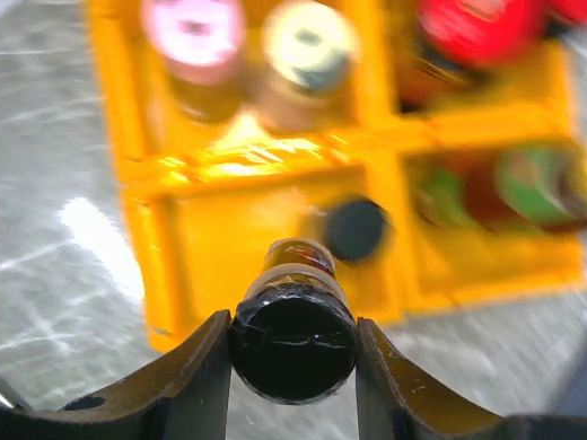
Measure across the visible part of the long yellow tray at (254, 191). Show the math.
Actual size: about 31.7 cm
Edges: (118, 175), (573, 122)
Size in the image = sqrt((573 - 118)^2 + (175 - 122)^2) = 458 px
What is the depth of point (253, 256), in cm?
35.7
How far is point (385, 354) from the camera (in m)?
0.108
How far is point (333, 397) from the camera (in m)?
0.383
